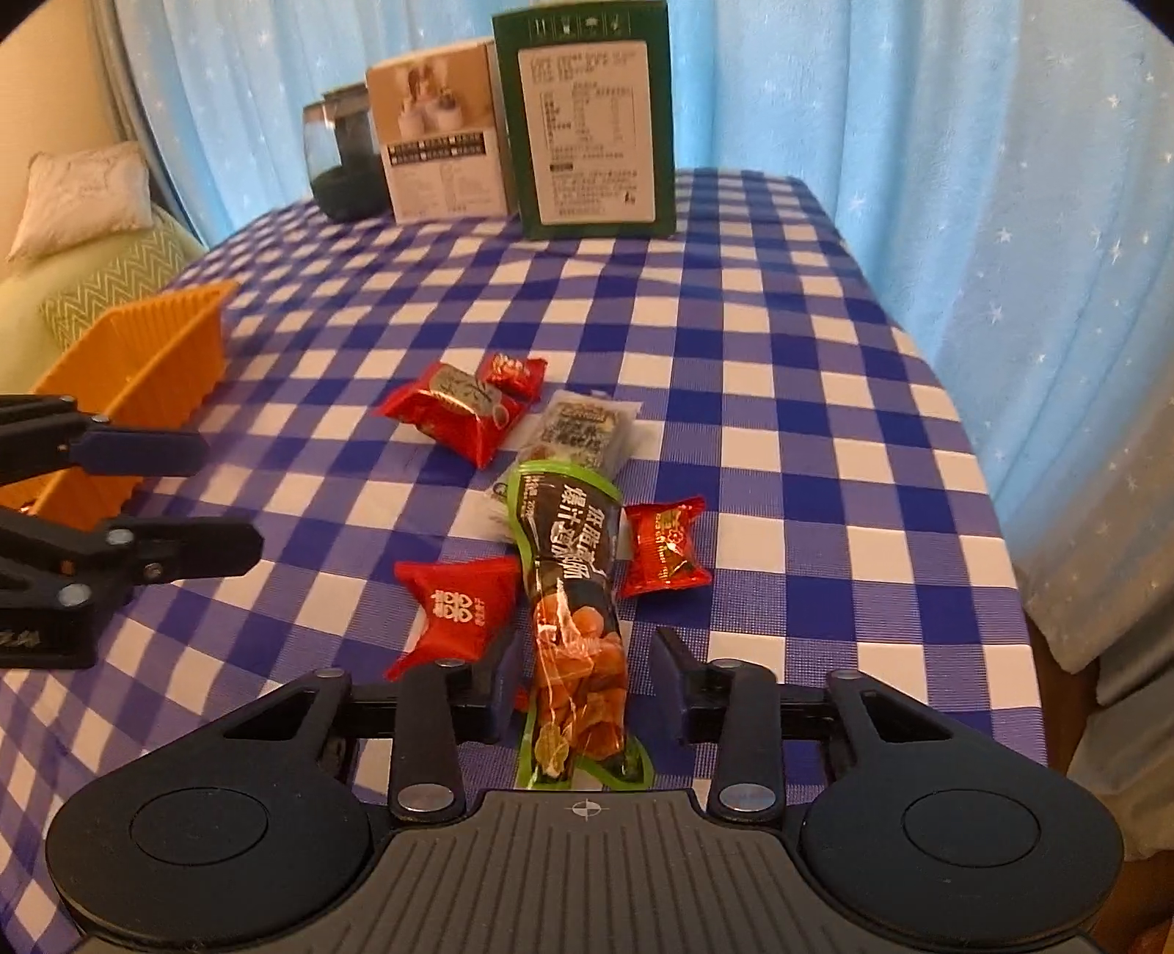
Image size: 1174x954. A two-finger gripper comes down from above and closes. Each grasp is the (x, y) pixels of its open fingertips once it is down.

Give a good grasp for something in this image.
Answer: [[418, 459], [476, 364]]

